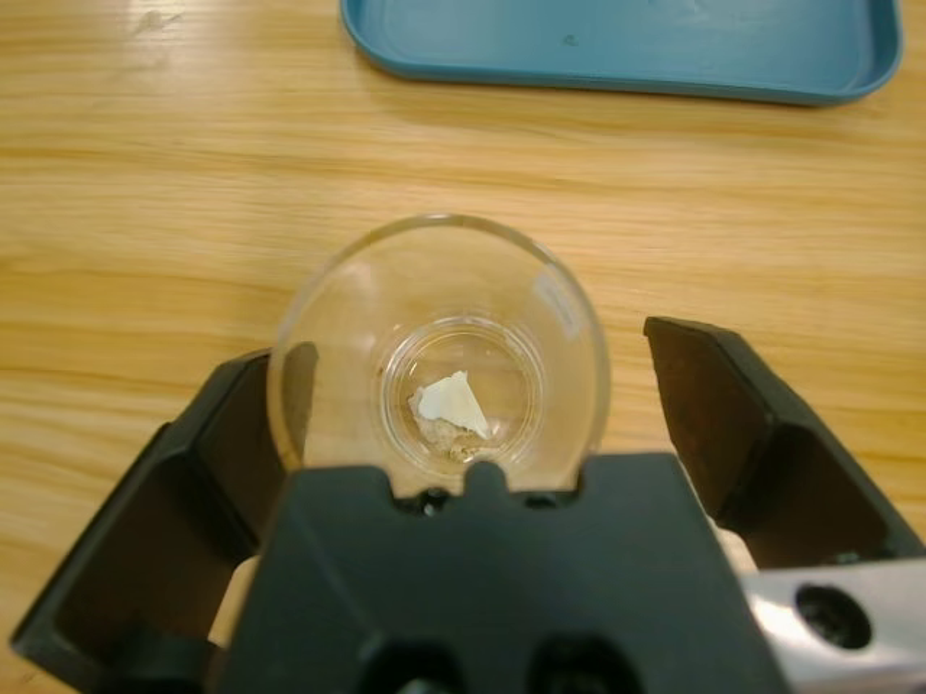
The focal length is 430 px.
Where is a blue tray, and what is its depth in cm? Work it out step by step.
Pixel: (796, 51)
Edge pixels: (365, 52), (900, 52)
Apparent size = 900 - 365 = 535 px
True size ≈ 22.6 cm
Depth = focal length × true size / apparent size = 430 × 22.6 / 535 = 18.2 cm
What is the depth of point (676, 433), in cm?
10.2
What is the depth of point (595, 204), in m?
0.18
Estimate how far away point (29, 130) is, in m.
0.19
